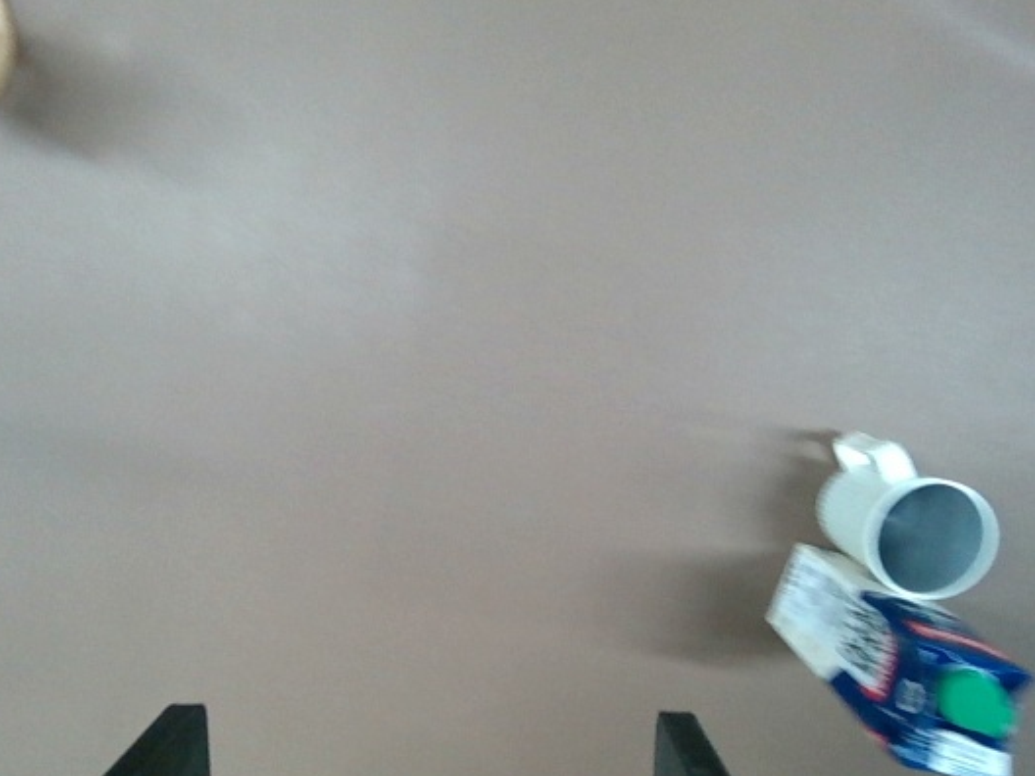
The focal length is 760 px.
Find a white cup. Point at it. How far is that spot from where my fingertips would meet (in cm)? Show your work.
Where the fingertips would meet: pixel (432, 754), depth ≈ 16.4 cm
White cup: pixel (926, 535), depth ≈ 56.0 cm
Forward = object depth - fingertip depth = 56.0 - 16.4 = 39.6 cm
Right of the fingertips ≈ 34.1 cm
Down from the fingertips ≈ -1.1 cm
Distance = √(forward² + right² + down²) = √(39.6² + 34.1² + (-1.1)²) = 52.3 cm
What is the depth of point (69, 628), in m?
0.665
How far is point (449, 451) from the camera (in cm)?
61.9
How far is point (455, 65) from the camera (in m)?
0.571
